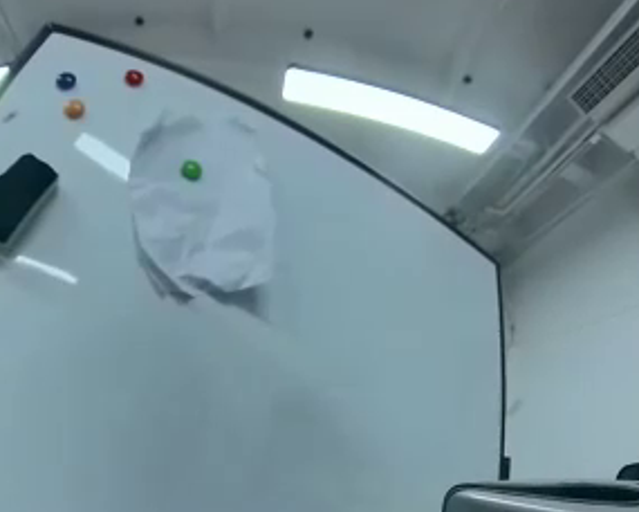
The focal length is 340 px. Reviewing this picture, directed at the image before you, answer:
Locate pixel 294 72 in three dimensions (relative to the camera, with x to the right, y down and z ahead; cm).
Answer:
(-11.4, -96.7, 178.4)

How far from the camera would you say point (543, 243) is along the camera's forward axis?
2.976 m

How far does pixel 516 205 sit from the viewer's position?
2.691 metres

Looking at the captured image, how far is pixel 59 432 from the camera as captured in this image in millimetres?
277

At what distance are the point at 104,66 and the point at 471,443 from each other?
1.035 meters

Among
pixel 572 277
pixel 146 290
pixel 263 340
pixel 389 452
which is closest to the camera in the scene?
pixel 146 290

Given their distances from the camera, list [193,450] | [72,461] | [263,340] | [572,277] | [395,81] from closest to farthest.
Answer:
[72,461] → [193,450] → [263,340] → [395,81] → [572,277]

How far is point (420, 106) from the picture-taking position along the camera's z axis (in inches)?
73.35

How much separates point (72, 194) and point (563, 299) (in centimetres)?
326.5

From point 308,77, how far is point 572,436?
3.003 m

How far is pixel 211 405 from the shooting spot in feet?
1.281

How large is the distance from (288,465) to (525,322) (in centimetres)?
321.7

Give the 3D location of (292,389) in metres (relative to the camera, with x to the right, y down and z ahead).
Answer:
(-0.038, 0.193, 0.466)

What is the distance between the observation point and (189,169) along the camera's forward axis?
49.6cm

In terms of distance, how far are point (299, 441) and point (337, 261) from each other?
312 mm

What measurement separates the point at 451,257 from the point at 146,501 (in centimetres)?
81.8

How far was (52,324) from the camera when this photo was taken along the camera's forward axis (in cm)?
32.0

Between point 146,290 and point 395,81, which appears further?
point 395,81

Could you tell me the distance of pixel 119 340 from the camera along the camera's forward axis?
359 mm

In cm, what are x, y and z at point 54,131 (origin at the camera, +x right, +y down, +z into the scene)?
(-35.6, -19.6, 40.4)

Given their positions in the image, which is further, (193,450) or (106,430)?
(193,450)

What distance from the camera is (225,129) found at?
554mm

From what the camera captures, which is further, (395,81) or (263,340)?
(395,81)
